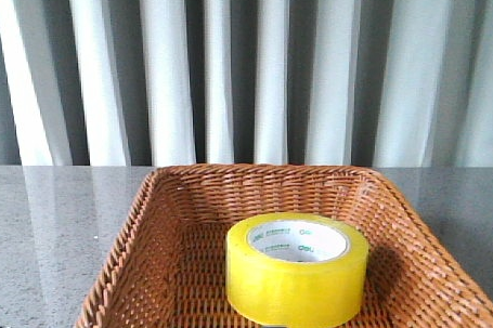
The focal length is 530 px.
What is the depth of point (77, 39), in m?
0.696
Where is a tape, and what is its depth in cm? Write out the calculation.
Location: (299, 278)
Edge pixels: (226, 262), (363, 280)
Span in the image = sqrt((363 - 226)**2 + (280 - 262)**2) = 138 px
Physical span ~ 10.4 cm
Depth = focal length * physical span / span in the image = 530 * 10.4 / 138 = 39.9 cm
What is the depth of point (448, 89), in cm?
76.4
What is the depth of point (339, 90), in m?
0.745
